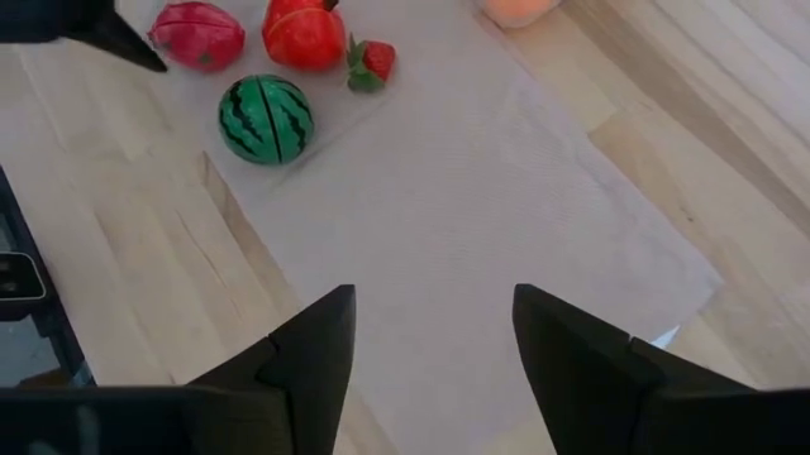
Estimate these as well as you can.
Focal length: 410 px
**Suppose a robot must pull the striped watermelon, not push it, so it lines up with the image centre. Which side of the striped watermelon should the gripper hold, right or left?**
right

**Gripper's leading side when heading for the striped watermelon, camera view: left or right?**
left

